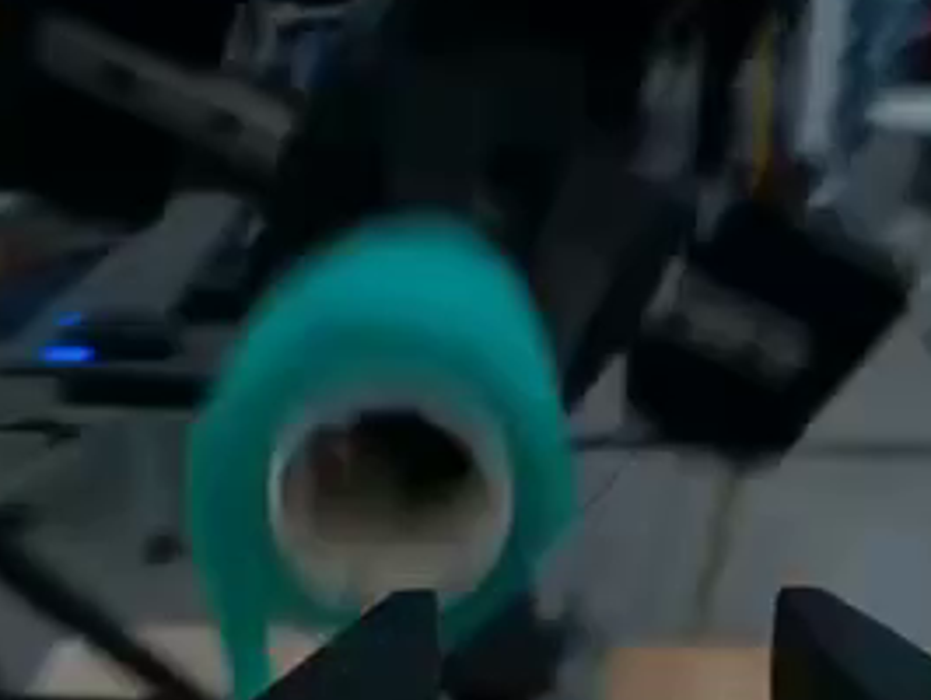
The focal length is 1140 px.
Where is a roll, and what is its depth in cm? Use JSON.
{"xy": [383, 453], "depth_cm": 14.7}
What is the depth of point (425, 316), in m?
0.134
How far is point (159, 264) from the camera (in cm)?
128.9
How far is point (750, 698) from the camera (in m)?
0.857
